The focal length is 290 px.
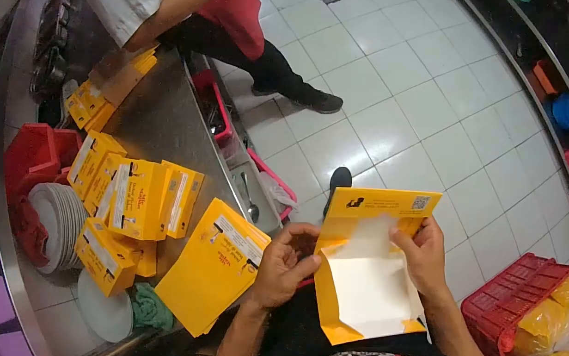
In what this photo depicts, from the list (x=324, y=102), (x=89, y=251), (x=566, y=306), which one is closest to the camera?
(x=89, y=251)

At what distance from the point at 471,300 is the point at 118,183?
1.627m

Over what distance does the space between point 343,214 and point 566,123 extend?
1.815 meters

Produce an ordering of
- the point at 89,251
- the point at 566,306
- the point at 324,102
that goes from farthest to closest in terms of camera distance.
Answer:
the point at 324,102 → the point at 566,306 → the point at 89,251

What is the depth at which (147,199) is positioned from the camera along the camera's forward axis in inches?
20.33

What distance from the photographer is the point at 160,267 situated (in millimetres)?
648

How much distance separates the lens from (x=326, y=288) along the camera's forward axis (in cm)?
35.6

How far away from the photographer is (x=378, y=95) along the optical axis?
1.466m

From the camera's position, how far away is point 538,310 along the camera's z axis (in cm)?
71.3

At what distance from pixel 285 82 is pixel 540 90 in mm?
1622

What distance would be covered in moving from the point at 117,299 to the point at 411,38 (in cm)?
192.7

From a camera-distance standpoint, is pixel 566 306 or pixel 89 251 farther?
pixel 566 306

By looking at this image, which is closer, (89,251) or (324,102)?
(89,251)

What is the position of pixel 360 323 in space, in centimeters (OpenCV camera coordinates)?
(10.1, 19.9, 34.3)

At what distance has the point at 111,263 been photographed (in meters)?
0.501

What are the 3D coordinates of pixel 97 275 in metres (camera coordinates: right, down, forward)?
(-0.433, 0.203, 0.513)

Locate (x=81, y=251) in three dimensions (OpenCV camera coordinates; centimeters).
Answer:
(-48.8, 15.5, 52.8)

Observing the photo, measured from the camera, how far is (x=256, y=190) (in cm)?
102.7

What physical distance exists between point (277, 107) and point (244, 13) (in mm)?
778

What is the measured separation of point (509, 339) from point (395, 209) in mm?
1071

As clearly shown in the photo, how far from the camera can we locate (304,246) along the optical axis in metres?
0.427

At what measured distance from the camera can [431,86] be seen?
56.51 inches
